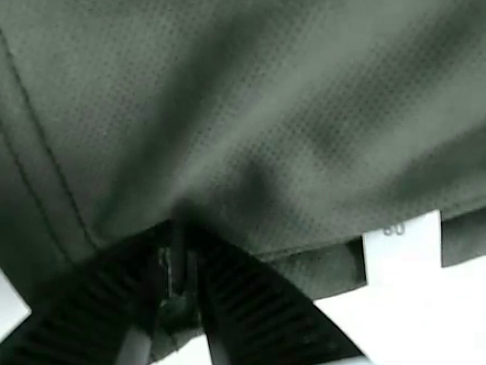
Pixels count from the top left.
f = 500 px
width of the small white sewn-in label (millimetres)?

19 millimetres

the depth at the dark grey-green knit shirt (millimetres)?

107 millimetres

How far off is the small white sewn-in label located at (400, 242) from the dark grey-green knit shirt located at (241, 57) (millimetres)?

63 millimetres

